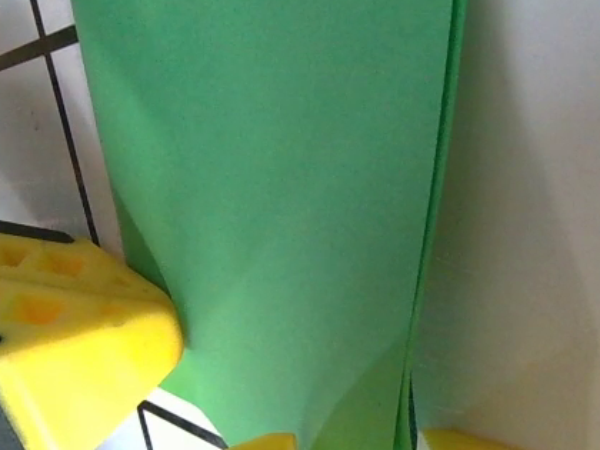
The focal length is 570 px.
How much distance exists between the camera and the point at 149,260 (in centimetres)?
13.7

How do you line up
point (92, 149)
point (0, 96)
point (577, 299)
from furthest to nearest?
1. point (0, 96)
2. point (92, 149)
3. point (577, 299)

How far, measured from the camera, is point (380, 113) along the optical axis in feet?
0.26

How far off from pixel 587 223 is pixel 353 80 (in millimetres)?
37

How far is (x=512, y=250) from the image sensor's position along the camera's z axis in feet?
0.23

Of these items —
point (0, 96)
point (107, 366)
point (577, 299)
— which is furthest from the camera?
point (0, 96)

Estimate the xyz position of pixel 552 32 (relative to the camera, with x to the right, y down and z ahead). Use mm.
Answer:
(28, -21, 61)

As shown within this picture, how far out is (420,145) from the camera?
7.4 centimetres

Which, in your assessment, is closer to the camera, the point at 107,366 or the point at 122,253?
the point at 107,366

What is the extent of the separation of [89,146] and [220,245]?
54mm

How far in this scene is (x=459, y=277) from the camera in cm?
7.7

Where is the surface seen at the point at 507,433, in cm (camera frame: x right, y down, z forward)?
(3.0, 3.0, 7.8)

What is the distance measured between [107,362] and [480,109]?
0.299 ft

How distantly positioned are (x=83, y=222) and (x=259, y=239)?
0.254ft

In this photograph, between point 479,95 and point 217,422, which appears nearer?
point 479,95

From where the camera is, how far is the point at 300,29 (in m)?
0.09

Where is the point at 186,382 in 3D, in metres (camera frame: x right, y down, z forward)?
(-0.028, 0.039, 0.141)

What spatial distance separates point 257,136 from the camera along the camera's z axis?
97 millimetres

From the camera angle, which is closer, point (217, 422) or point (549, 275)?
point (549, 275)

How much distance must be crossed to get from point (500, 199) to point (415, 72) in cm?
2.0

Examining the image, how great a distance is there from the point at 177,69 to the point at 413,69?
53 mm

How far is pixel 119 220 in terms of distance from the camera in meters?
0.14

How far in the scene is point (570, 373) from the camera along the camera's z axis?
69 mm
